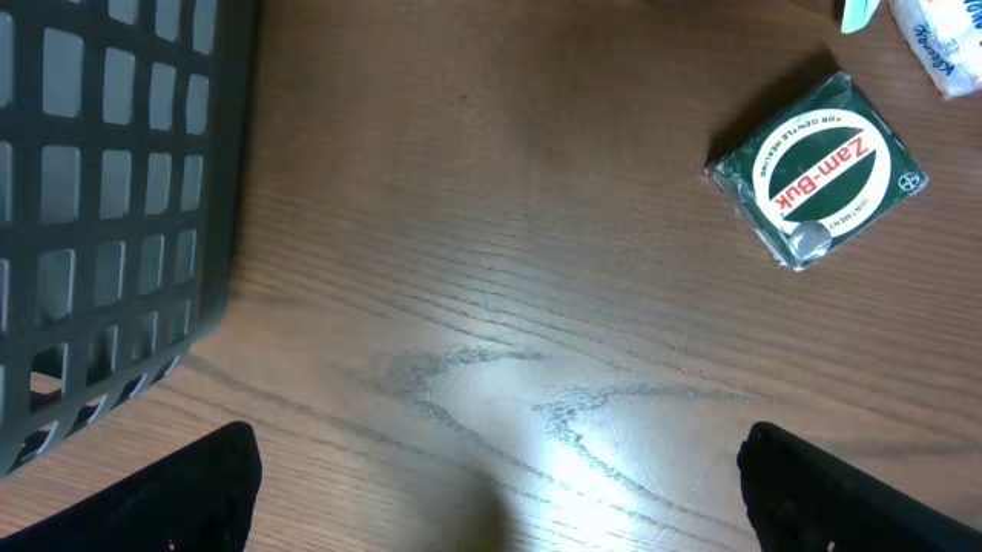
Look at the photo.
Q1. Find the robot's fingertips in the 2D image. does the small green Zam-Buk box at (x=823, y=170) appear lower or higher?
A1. higher

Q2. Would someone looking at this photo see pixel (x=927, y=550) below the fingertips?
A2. yes

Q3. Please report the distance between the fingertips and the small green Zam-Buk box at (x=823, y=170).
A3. approximately 20.2 cm

